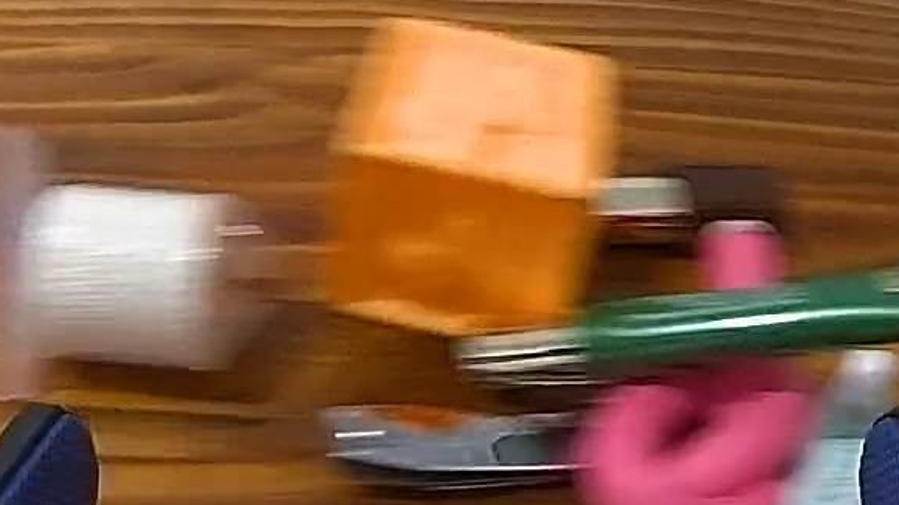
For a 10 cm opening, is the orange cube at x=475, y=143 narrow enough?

Yes.

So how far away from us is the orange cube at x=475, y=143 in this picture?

0.207 m.

